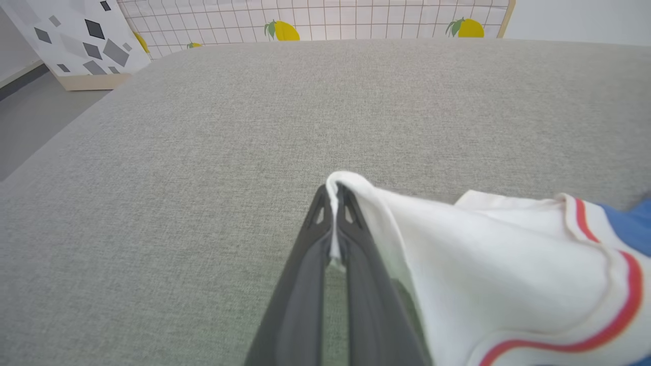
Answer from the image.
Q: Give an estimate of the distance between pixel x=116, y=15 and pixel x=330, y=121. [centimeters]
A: roughly 110.8 cm
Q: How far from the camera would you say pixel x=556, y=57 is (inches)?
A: 10.4 in or so.
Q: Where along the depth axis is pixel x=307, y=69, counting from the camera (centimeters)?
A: 27.6 cm.
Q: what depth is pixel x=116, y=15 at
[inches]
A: The depth is 33.1 in.
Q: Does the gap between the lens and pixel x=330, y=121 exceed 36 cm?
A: No
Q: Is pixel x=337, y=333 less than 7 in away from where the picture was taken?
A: Yes
